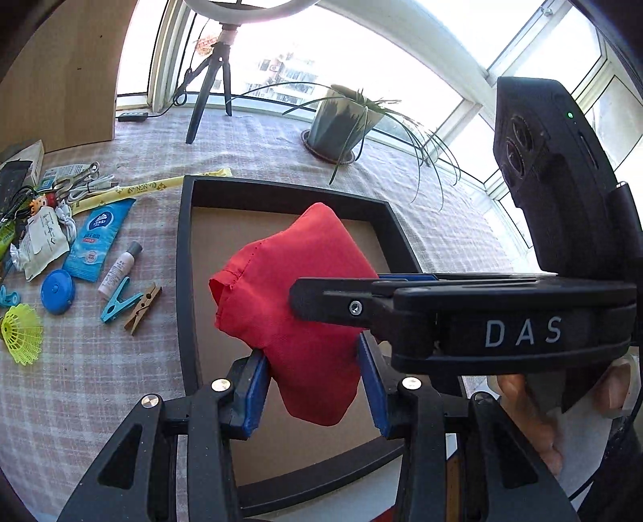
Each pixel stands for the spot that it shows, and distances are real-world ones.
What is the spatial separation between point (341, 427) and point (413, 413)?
0.687 feet

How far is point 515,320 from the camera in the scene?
0.041 metres

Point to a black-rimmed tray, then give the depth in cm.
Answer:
[186,281], 19.5 cm

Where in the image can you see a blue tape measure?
(58, 291)

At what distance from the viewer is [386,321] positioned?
7.1cm

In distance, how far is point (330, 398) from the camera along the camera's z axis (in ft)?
0.350

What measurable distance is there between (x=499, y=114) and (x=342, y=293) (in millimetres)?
121

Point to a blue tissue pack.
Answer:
(99, 241)

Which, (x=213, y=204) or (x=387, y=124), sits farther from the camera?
(x=387, y=124)

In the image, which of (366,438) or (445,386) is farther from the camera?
(445,386)

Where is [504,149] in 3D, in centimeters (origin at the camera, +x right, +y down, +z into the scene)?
(10.3, -6.7, 9.4)

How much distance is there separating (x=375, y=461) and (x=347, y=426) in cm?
6.0

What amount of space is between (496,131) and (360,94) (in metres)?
0.436

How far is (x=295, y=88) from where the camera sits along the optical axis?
1.609 feet

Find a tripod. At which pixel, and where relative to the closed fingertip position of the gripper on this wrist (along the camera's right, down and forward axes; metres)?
(206, 87), offset (-0.186, -0.345, 0.167)

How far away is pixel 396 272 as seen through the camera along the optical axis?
0.376 meters

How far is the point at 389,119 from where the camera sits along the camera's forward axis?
0.641m

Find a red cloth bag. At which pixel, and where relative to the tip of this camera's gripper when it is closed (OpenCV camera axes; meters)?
[281,305], offset (-0.015, -0.020, -0.025)

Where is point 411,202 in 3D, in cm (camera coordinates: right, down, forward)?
(22.7, -17.0, 55.3)

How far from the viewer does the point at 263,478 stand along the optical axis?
0.172 metres

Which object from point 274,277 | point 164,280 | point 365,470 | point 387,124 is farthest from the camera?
point 387,124

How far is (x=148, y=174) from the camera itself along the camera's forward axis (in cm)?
27.8
